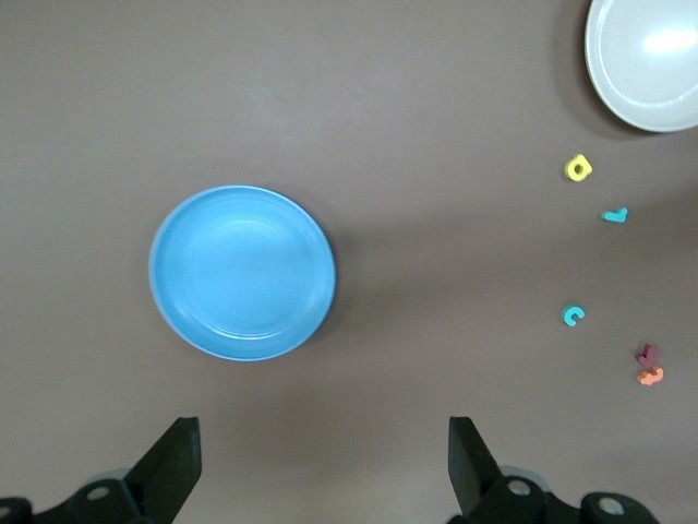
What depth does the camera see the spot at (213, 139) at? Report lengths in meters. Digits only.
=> 0.447
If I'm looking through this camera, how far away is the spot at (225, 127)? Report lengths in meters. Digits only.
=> 0.445
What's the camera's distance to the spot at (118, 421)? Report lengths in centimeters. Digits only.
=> 51.9
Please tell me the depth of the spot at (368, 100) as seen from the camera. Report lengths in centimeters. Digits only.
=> 44.6
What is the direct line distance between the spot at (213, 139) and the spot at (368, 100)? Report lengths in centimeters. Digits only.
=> 16.9
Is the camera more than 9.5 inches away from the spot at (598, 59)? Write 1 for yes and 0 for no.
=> 1
